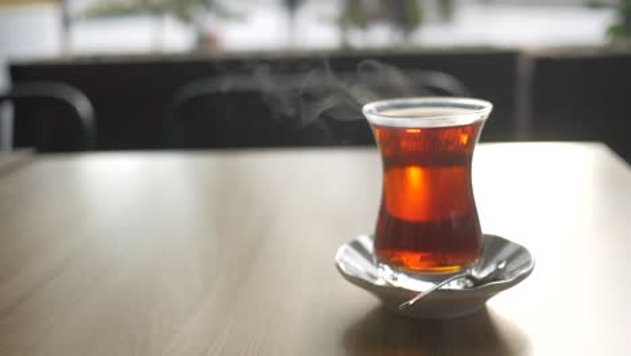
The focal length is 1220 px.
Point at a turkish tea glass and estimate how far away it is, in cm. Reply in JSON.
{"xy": [428, 182], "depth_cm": 63.4}
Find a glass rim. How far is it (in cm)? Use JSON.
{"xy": [428, 120], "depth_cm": 61.5}
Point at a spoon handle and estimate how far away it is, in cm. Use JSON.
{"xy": [432, 289], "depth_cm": 59.6}
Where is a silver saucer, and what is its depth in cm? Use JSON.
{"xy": [444, 297], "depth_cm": 59.3}
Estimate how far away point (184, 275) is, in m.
0.706
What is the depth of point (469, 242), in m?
0.637
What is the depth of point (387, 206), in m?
0.650
